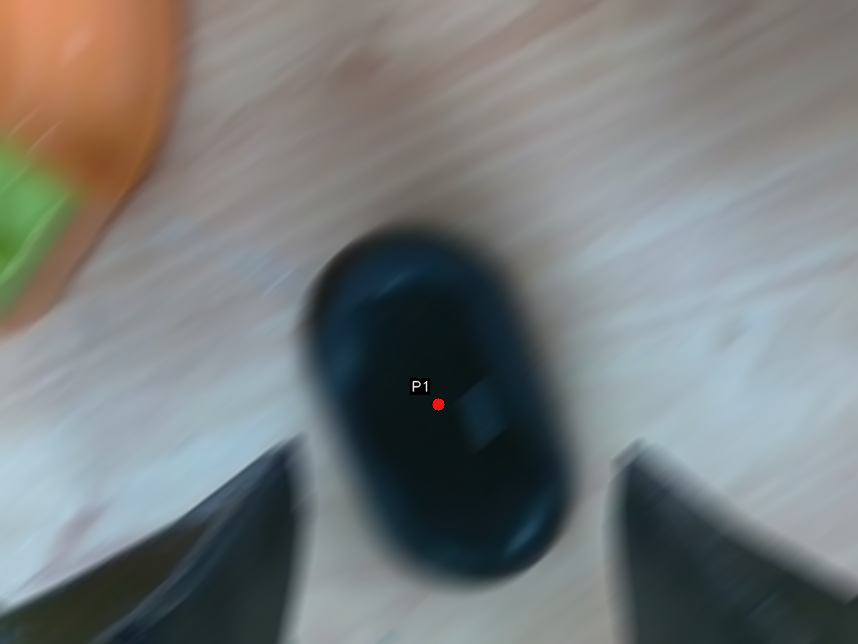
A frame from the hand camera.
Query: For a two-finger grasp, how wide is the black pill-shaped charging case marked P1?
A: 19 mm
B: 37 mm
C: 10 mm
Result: B
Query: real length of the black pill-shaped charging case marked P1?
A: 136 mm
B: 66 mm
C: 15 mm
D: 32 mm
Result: B
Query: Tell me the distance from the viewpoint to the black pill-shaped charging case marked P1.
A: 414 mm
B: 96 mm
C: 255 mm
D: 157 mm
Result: D
